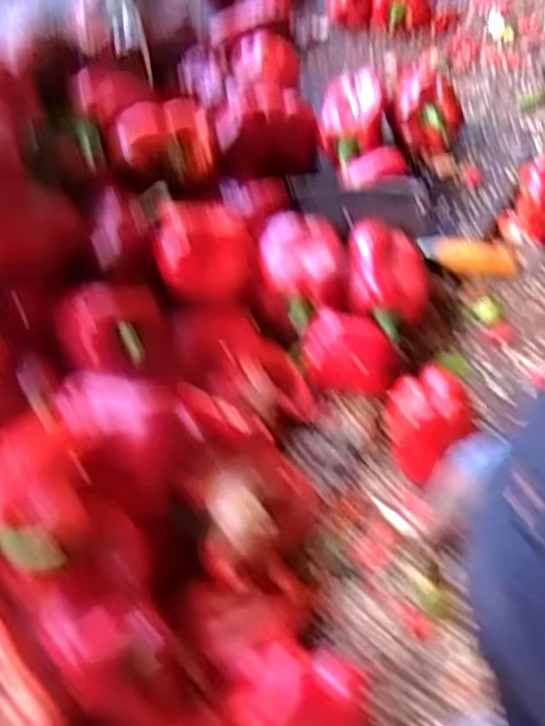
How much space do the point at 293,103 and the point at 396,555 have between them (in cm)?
53.5

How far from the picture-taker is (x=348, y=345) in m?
0.699

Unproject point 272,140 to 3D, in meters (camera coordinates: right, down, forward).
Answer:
(-0.001, -0.268, 0.864)

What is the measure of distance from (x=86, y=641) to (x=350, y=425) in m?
0.314

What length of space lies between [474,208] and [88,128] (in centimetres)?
44.4

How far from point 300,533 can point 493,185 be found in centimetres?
48.3

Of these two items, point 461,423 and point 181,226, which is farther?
point 181,226

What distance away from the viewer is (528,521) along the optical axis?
0.207 metres

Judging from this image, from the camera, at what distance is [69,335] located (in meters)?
0.674

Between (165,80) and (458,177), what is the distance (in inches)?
14.65

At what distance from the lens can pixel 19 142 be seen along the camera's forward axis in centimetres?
66.0

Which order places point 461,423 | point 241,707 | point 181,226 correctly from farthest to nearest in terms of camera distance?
point 181,226 > point 461,423 > point 241,707

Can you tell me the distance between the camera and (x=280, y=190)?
0.814 metres

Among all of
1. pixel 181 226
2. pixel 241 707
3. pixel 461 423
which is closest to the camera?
pixel 241 707

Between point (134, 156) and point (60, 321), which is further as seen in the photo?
point (134, 156)

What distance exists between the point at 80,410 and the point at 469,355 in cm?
39.1

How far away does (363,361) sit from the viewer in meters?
0.698

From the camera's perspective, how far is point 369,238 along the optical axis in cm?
75.4

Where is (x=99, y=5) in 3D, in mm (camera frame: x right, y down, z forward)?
(-191, -393, 783)

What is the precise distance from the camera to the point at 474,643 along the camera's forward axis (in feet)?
2.052

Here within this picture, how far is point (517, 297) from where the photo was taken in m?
0.790

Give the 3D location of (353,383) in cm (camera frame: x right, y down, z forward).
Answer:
(7.8, 1.9, 70.5)

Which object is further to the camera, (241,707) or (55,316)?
(55,316)
